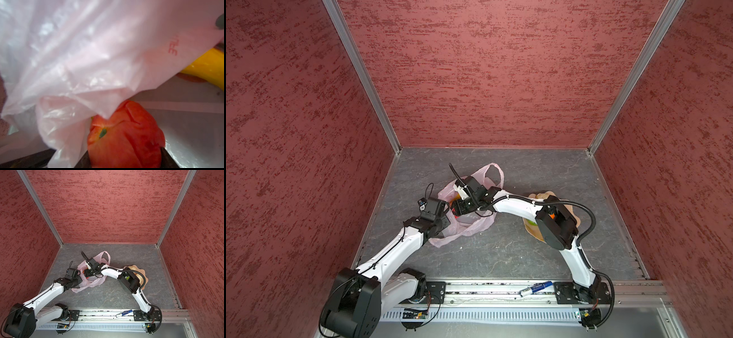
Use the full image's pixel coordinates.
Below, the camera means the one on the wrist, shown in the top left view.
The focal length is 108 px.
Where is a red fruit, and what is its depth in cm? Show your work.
Pixel: (127, 131)
Edge pixels: (91, 165), (161, 130)
Size in pixels = sqrt((161 - 91)^2 + (165 - 130)^2) = 78 px
Real size: about 5.7 cm
Depth = focal length * real size / size in pixels = 108 * 5.7 / 78 = 7.9 cm
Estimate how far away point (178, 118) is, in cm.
12.6
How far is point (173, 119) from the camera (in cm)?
12.8
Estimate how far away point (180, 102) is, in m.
0.126
